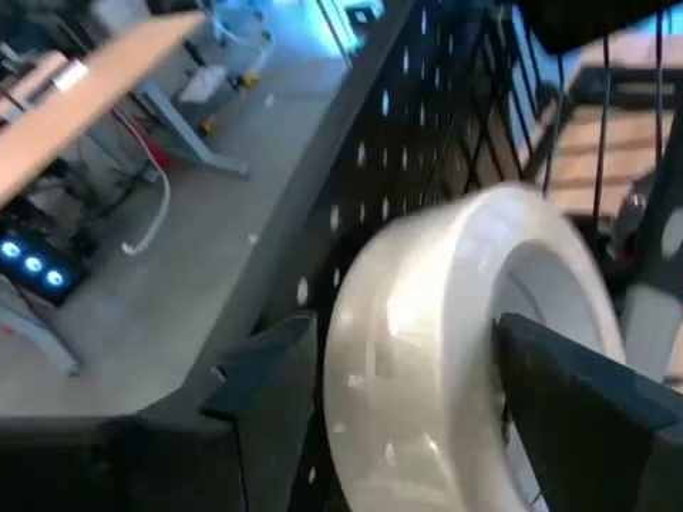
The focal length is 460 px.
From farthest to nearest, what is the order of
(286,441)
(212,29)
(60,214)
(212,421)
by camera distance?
(212,29)
(60,214)
(286,441)
(212,421)

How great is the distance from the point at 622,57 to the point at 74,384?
2121 millimetres

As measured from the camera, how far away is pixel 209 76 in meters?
3.102

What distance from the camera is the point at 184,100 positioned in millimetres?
3054

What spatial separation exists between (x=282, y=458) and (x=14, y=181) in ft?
6.433

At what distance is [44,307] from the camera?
2317 mm

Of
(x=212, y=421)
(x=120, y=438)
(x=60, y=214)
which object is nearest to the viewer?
(x=120, y=438)

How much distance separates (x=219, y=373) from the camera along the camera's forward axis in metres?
0.075

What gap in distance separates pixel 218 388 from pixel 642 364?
0.198 metres

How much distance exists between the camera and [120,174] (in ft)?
9.419

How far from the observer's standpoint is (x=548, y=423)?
0.275 ft

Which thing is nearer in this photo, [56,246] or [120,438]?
[120,438]

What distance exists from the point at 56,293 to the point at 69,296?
76 millimetres

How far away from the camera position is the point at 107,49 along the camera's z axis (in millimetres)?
2308

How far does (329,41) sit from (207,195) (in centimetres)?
141.7

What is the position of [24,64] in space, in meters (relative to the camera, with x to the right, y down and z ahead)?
(-1.598, -0.967, 2.365)

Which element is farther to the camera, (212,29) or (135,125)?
(212,29)

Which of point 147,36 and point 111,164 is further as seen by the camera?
point 111,164

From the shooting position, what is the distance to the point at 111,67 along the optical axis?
2045mm

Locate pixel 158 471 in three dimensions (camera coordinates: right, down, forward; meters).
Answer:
(-0.017, 0.020, 0.042)

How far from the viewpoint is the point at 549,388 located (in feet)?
0.272

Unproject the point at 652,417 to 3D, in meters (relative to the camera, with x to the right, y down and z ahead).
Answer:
(0.042, 0.022, 0.060)

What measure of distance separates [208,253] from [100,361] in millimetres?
626
